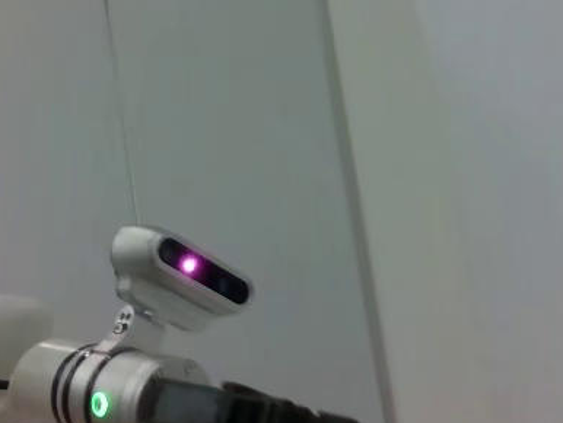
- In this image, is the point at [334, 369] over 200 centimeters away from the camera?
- No
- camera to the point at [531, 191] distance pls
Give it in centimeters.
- About 82.5 centimeters from the camera.
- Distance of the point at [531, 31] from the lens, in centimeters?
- Roughly 78.2 centimeters from the viewpoint.
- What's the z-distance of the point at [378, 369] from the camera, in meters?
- Around 1.283 meters.
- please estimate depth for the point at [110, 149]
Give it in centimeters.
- I'd estimate 130.7 centimeters.
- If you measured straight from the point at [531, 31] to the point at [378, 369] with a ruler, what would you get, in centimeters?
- Roughly 63.9 centimeters.
